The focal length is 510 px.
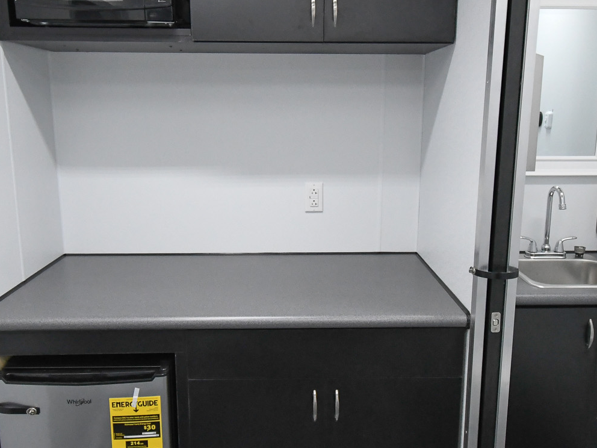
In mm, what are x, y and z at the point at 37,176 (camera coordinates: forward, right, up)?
(1910, -980, 183)

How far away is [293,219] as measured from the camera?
2.16m

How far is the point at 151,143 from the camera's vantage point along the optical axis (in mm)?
2074

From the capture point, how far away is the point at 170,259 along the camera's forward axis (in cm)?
213

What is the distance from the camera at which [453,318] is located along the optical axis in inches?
60.1

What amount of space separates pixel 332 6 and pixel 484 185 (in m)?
0.75

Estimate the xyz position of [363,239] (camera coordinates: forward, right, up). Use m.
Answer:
(2.17, 0.28, -0.07)

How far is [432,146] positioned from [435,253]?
1.33 feet

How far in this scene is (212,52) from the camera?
1.92 meters

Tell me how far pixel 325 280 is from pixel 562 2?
4.92 ft

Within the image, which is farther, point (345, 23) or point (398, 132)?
point (398, 132)

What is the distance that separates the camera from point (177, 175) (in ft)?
6.91

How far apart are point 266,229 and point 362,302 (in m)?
0.66

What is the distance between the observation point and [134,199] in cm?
213

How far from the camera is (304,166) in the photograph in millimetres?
2105

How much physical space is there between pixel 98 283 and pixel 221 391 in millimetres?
620

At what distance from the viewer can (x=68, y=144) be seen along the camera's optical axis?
2067 millimetres

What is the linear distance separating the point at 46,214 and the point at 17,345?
1.99ft

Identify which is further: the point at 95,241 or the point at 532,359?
the point at 95,241

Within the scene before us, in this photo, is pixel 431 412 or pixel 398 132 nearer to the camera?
pixel 431 412

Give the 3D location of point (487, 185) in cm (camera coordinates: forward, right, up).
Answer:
(140, 53, 11)
